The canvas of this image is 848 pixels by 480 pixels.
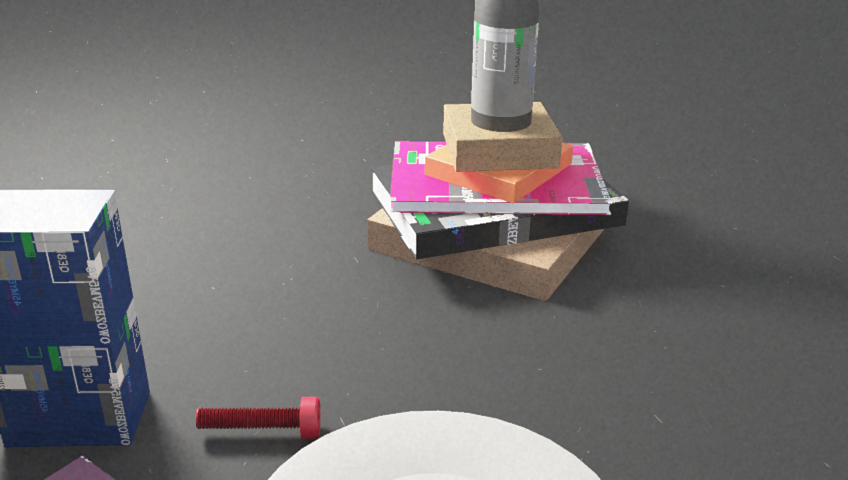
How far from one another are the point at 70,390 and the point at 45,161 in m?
0.54

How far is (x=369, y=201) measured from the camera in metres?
1.00

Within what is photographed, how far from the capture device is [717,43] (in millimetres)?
1537

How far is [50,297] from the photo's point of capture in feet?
1.94

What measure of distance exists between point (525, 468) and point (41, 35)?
1276 mm

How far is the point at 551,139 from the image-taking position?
0.84 m

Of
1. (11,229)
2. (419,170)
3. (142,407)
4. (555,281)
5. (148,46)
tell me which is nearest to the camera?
(11,229)

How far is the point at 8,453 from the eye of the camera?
64.8 cm

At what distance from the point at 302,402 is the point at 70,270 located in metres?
0.18

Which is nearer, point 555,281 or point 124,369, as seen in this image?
point 124,369

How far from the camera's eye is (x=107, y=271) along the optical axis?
0.60 meters

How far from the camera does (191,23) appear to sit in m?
1.61

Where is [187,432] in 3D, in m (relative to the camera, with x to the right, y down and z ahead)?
(-0.176, 0.143, 0.669)

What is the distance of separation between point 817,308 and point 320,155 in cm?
59.1

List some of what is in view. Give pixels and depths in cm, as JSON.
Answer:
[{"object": "bolt", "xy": [265, 418], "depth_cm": 65.5}]

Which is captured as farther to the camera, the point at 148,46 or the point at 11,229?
the point at 148,46

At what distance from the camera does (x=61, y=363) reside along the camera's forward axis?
2.027ft

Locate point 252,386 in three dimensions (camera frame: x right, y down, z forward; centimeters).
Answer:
(-13.6, 11.7, 71.7)
